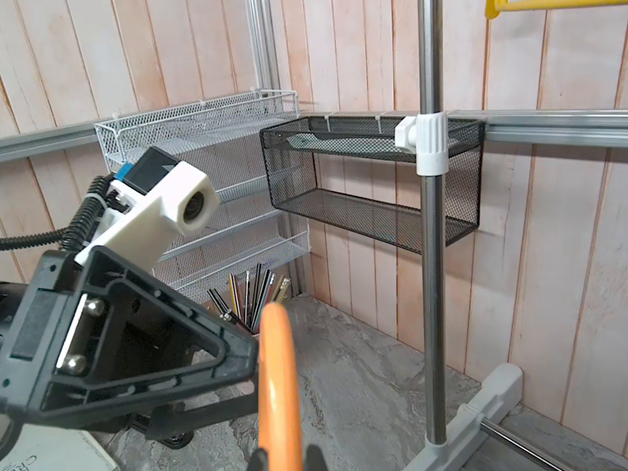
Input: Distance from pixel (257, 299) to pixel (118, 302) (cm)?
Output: 55.0 cm
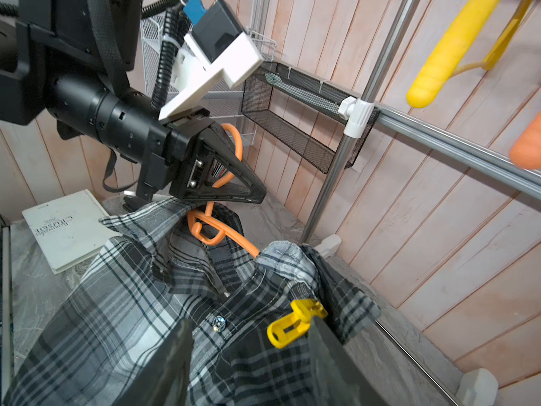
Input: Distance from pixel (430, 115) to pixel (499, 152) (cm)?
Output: 12.6 cm
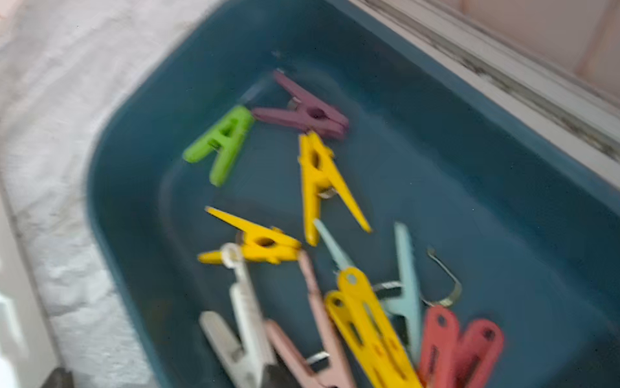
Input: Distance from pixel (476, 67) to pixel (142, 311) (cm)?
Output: 24.2 cm
